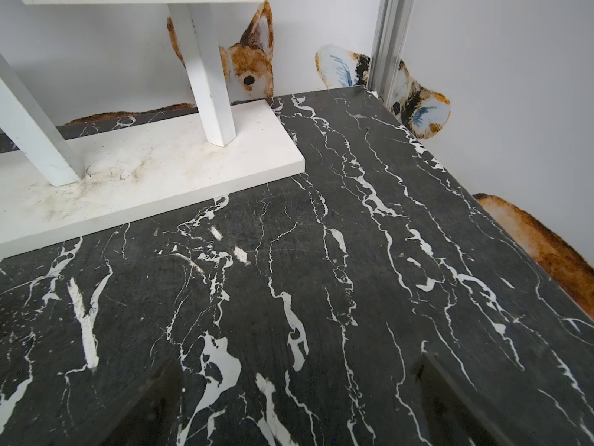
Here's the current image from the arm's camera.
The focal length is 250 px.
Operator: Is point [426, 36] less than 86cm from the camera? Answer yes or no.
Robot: yes
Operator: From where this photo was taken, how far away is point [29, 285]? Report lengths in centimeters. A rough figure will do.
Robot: The camera is 20cm from point [29, 285].
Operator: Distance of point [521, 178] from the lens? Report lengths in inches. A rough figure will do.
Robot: Looks like 10in.
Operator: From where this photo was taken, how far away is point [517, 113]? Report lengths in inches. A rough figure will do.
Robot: Looks like 10in.
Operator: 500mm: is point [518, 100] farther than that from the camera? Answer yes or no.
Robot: no
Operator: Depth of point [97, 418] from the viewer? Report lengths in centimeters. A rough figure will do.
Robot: About 6cm from the camera.
